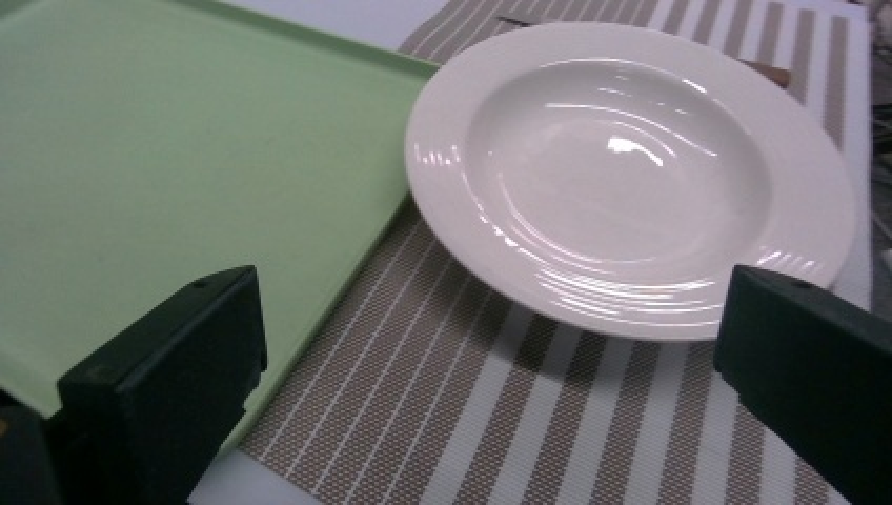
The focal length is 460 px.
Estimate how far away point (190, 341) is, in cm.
6.6
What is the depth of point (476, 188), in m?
0.228
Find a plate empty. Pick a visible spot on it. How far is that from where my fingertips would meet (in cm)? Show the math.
Where the fingertips would meet: at (481, 287), depth ≈ 11.2 cm
Plate empty: at (632, 167), depth ≈ 25.6 cm
Forward = object depth - fingertip depth = 25.6 - 11.2 = 14.4 cm
Right of the fingertips ≈ 9.7 cm
Down from the fingertips ≈ -5.7 cm
Total distance = √(forward² + right² + down²) = √(14.4² + 9.7² + (-5.7)²) = 18.3 cm
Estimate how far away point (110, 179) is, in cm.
25.7
